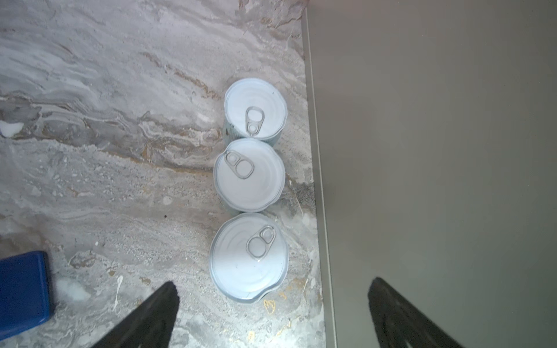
0.13m forward along the gripper axis — would that still leave it short of the marble? True or false?
=> true
Left of the end effector or right of it, where's the marble? Reply in plain English.
=> I'd say left.
image from the wrist: is it up or down to get on the marble
Reply in plain English.
=> Go up.
